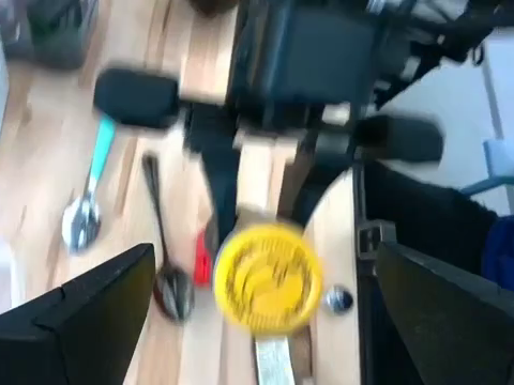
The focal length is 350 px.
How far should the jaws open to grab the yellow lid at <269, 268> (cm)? 4.6 centimetres.
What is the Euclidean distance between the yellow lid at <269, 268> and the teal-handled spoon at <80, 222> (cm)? 29.0 centimetres.
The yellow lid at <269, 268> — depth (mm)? 148 millimetres.
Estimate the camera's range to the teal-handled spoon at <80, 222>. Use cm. 37.4 centimetres.
